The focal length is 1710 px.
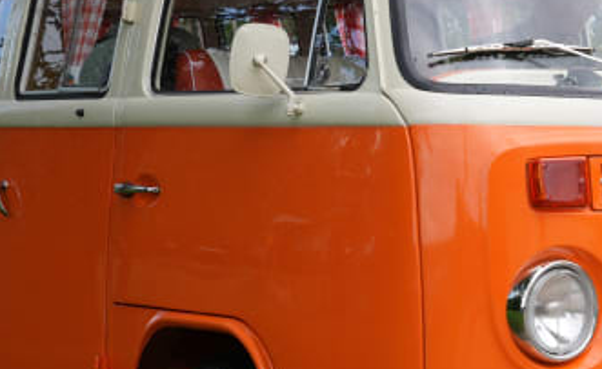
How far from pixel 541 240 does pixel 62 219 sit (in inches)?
87.1

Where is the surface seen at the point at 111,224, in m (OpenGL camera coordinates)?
(-0.68, -0.14, -6.15)

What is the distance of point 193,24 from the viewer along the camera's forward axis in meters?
6.06

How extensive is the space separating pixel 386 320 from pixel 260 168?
2.57ft

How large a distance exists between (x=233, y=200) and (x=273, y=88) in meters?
0.48

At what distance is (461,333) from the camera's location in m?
4.81

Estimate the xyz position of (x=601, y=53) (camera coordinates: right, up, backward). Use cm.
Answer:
(94, 41, -534)

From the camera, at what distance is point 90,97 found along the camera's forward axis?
6369mm

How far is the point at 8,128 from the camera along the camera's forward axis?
22.1 feet

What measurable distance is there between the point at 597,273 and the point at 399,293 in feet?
1.87

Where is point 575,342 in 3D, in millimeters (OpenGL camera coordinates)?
(782, -450, -4875)

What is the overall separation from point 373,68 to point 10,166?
2087 millimetres

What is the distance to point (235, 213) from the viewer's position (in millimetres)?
5554

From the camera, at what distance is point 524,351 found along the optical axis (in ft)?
15.8

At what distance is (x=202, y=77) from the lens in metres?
5.97

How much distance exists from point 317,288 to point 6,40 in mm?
2289

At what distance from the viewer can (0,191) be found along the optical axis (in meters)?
6.73

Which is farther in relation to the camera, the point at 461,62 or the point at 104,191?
the point at 104,191

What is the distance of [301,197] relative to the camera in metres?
5.29

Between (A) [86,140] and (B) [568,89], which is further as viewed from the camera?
(A) [86,140]

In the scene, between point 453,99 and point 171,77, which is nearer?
point 453,99
